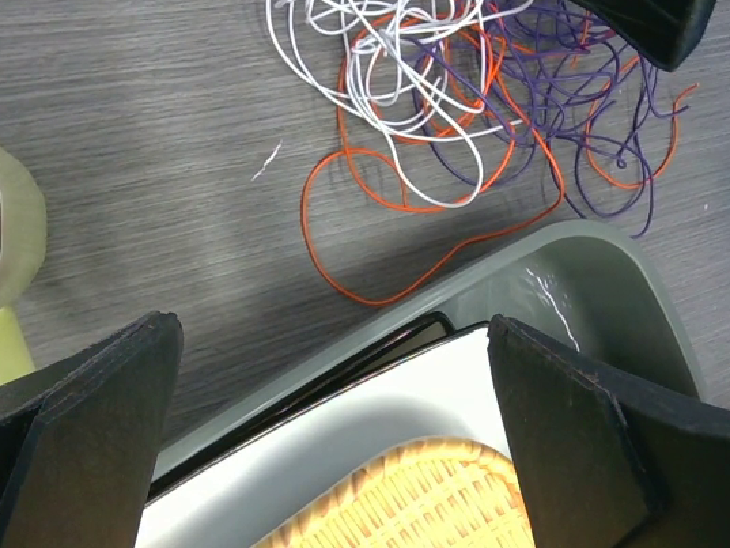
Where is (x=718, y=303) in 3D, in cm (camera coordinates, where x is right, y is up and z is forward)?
(25.4, -2.1, 39.0)

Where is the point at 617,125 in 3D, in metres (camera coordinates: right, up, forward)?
(0.164, 0.096, 0.347)

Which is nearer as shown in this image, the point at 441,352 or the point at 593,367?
the point at 593,367

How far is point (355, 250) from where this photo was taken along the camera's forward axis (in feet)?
0.953

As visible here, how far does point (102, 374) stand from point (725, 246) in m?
0.425

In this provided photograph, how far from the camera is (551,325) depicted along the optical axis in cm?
33.4

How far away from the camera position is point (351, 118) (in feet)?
0.932

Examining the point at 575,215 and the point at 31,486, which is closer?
the point at 31,486

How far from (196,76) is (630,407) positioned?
24.1 cm

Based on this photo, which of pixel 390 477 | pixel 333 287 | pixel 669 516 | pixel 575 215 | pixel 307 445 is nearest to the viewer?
pixel 669 516

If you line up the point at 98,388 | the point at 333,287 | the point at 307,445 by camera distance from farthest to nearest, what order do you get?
the point at 333,287, the point at 307,445, the point at 98,388

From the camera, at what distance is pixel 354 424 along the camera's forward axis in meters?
0.261

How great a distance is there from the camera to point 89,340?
0.246 m

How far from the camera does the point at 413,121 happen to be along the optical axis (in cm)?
29.7

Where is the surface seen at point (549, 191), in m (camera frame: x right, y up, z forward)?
(0.114, 0.051, 0.333)

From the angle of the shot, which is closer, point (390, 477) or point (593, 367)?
point (593, 367)

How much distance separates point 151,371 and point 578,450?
3.69 inches

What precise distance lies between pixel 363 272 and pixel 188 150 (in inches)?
4.35

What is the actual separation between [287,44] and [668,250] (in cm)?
28.6

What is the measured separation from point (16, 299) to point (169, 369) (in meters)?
0.144

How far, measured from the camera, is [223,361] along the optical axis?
270mm

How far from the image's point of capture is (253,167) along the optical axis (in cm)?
26.8

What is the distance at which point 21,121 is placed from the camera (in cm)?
23.0
